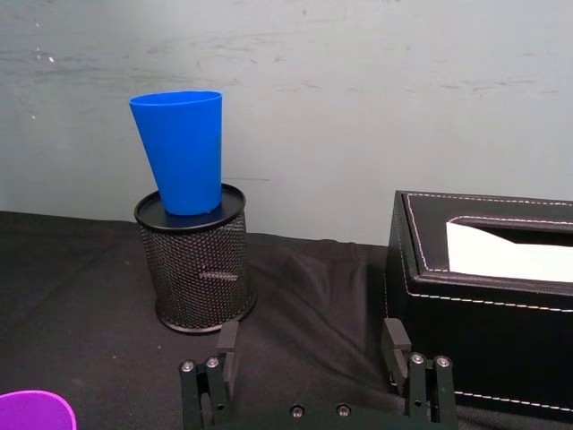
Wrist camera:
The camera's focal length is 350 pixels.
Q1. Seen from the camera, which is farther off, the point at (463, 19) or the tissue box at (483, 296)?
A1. It would be the point at (463, 19).

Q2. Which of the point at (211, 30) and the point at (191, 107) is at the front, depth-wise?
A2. The point at (191, 107) is closest.

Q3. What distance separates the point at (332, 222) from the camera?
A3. About 735 mm from the camera.

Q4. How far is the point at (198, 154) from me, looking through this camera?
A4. Looks like 235 mm.

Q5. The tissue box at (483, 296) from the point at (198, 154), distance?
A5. About 189 mm, straight-line.

